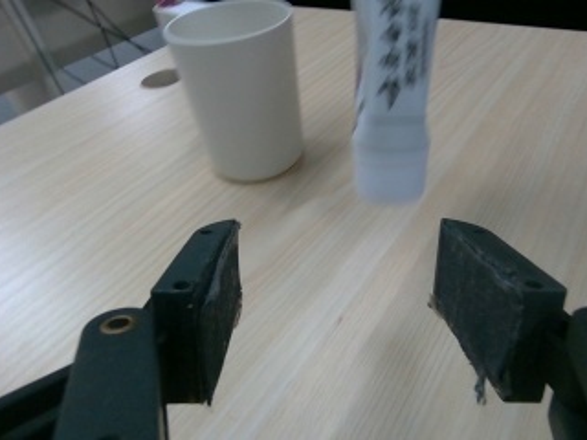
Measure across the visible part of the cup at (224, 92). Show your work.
Real size ≈ 6.5 cm
Opposite edges: (187, 96), (295, 86)
Size in pixels = √((295 - 187)² + (96 - 86)²) = 108 px
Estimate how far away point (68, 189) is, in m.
0.294
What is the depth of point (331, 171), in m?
0.273
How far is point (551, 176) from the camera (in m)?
0.245
